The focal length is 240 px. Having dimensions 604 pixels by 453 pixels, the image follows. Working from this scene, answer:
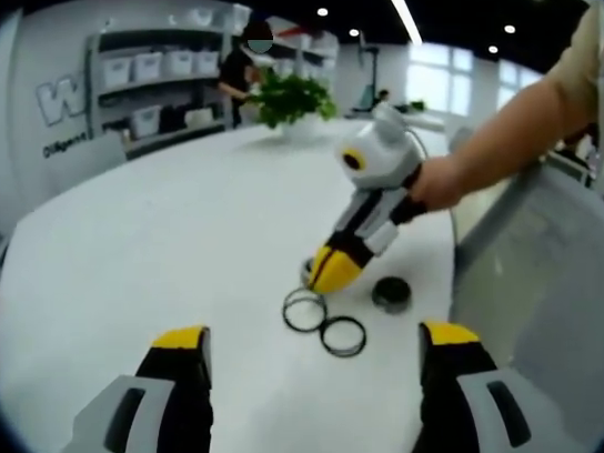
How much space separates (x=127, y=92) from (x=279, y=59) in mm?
2163

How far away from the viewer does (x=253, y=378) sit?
0.171 metres

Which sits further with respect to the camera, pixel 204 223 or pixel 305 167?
pixel 305 167

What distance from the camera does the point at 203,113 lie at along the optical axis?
2.190 metres

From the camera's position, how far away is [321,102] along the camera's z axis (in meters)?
0.797

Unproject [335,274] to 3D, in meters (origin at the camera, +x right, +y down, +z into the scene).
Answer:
(0.032, 0.046, 0.220)

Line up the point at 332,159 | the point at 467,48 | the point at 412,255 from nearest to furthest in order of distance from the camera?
1. the point at 412,255
2. the point at 332,159
3. the point at 467,48

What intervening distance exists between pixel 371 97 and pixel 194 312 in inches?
85.58

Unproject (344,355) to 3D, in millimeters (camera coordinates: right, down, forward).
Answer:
(38, 118, 191)

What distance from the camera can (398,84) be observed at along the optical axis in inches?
147.42

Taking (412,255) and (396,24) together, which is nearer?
(412,255)

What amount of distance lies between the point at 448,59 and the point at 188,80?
4491 mm

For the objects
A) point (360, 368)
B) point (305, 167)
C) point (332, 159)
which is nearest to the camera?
point (360, 368)

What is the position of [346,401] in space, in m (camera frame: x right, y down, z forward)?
(0.035, 0.143, 0.152)

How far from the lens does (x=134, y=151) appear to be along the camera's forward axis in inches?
77.05

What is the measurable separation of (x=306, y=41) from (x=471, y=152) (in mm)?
3737

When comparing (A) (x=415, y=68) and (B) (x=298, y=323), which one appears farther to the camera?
(A) (x=415, y=68)

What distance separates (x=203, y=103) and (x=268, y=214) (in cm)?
277.4

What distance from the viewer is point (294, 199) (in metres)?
0.462

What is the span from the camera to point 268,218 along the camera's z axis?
400mm

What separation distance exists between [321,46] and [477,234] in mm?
4243

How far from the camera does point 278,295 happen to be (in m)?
0.256

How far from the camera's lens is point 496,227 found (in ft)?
0.826
